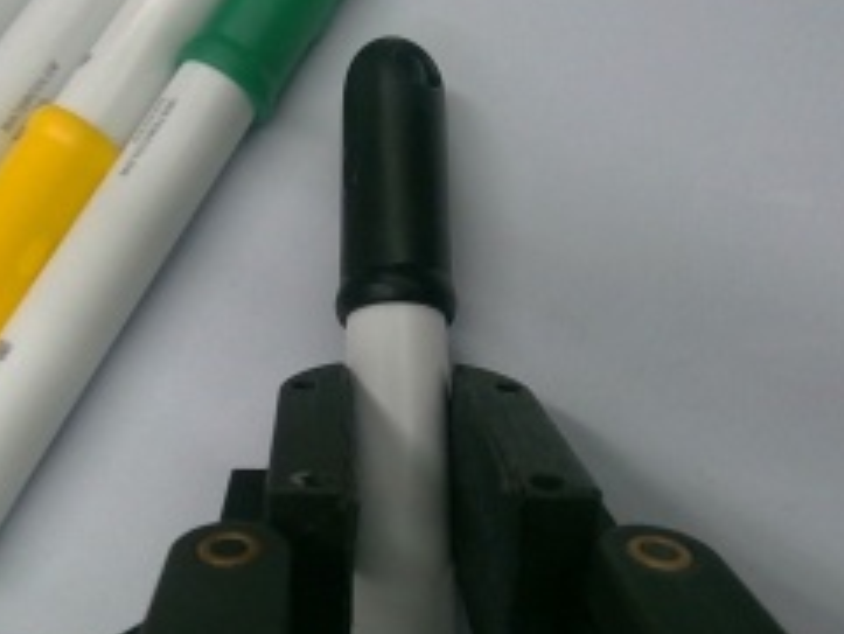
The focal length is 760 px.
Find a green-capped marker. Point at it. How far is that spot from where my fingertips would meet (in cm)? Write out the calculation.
Where the fingertips would meet: at (382, 416), depth ≈ 11.2 cm
Green-capped marker: at (106, 267), depth ≈ 11.8 cm
Ahead = object depth - fingertip depth = 11.8 - 11.2 = 0.6 cm
Right of the fingertips ≈ -4.2 cm
Down from the fingertips ≈ -2.3 cm
Distance = √(ahead² + right² + down²) = √(0.6² + (-4.2)² + (-2.3)²) = 4.8 cm
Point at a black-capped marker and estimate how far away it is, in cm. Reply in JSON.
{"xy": [393, 176], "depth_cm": 9.6}
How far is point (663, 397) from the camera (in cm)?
11.6
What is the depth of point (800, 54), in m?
0.129
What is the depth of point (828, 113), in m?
0.125
